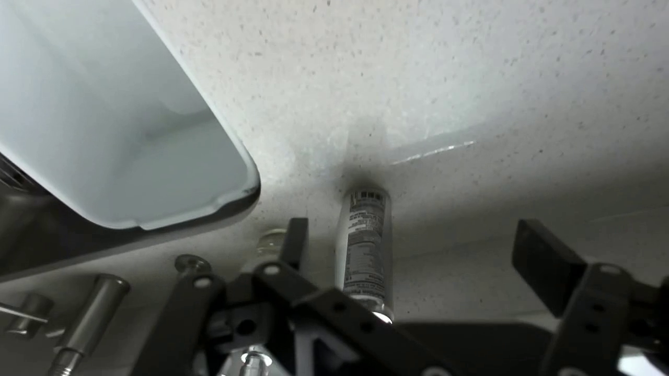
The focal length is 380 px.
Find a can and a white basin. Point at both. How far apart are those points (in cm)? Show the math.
Can: pixel (366, 245), depth ≈ 37.3 cm
White basin: pixel (172, 172), depth ≈ 58.7 cm
Difference across the image ≈ 29.2 cm
Depth difference = 58.7 - 37.3 = 21.4 cm
Straight-line distance = sqrt(difference across the image^2 + depth difference^2) = sqrt(29.2^2 + 21.4^2) = 36.2 cm
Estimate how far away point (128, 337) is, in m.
0.617
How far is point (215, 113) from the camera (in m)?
0.390
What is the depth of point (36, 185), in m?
0.790
